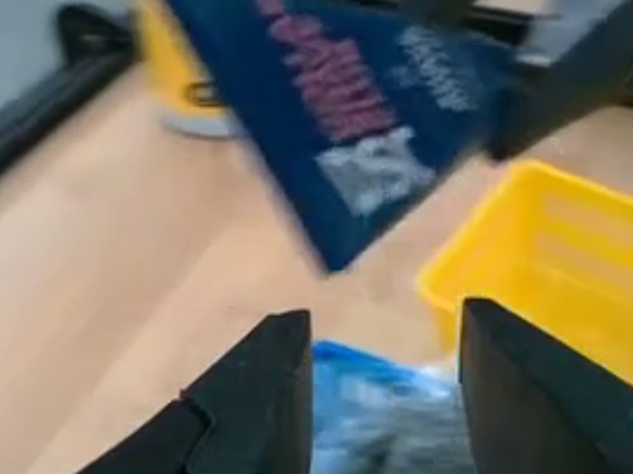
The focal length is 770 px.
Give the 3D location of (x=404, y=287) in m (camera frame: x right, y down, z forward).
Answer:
(0.047, 0.027, 0.416)

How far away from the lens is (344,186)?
98 mm

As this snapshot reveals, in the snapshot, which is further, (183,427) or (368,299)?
(368,299)

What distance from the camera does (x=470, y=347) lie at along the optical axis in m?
0.100

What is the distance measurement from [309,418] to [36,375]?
32.4cm

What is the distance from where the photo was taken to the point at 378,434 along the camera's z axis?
0.911 ft

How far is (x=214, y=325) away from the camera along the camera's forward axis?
0.402 meters

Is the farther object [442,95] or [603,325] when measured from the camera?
[603,325]

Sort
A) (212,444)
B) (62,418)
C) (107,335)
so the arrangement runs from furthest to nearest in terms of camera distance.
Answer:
(107,335), (62,418), (212,444)

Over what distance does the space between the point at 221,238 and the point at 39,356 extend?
0.391 ft

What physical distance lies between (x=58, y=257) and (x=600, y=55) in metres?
0.358

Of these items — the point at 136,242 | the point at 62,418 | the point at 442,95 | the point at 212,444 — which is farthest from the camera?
the point at 136,242

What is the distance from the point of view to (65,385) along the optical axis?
37.8 cm

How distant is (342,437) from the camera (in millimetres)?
289

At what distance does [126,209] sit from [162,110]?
0.088 metres

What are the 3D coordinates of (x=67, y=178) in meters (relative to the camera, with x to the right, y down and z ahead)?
(-0.161, -0.038, 0.492)

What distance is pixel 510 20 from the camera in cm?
58.0

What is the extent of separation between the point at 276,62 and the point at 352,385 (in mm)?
222

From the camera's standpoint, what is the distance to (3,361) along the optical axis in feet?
1.280

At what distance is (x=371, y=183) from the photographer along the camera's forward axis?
0.102 metres

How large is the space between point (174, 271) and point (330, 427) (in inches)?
6.65

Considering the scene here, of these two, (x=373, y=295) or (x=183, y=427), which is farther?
(x=373, y=295)

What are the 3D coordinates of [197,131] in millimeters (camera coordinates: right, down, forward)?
(-80, -71, 511)
